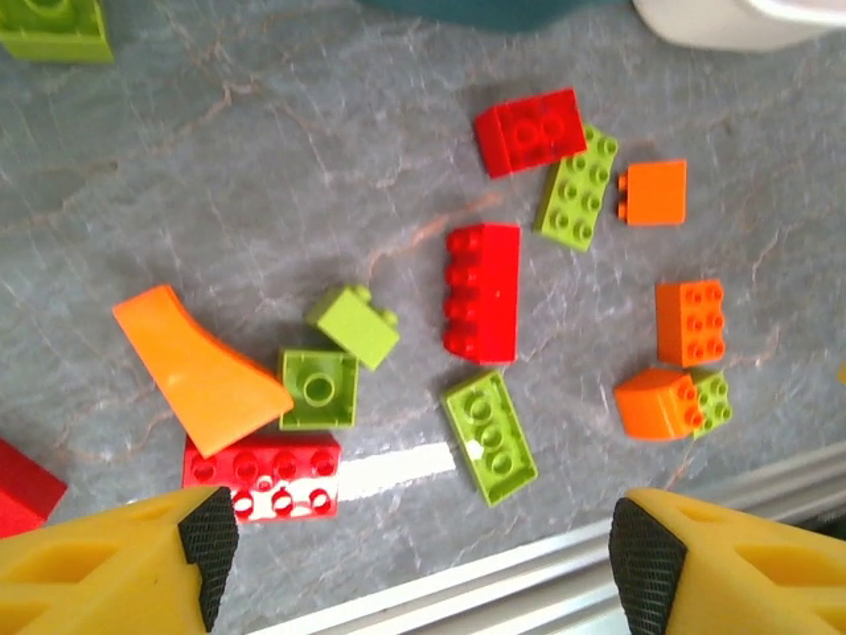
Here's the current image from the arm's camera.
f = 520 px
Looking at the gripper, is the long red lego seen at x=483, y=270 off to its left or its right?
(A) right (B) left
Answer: (A)
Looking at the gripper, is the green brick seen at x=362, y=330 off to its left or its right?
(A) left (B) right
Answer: (A)
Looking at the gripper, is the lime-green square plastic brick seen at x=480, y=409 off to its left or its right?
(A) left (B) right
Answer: (B)
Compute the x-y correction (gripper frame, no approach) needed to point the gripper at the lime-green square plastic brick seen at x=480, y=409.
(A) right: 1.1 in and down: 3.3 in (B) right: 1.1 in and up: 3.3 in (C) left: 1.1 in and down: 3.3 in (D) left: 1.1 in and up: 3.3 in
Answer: (A)
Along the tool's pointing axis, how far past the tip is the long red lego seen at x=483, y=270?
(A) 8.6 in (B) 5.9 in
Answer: (B)
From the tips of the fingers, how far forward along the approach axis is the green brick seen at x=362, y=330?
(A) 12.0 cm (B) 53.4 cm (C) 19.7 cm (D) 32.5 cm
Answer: (A)
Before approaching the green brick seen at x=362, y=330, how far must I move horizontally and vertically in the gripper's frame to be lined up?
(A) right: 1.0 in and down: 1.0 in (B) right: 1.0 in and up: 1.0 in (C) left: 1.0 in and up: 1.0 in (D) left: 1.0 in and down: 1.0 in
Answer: (D)
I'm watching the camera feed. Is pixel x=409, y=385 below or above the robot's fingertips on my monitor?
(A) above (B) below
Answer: (A)
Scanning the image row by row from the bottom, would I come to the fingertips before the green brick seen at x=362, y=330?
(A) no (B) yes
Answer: (B)
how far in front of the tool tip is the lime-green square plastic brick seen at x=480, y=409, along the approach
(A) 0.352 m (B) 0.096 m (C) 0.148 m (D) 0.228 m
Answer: (C)
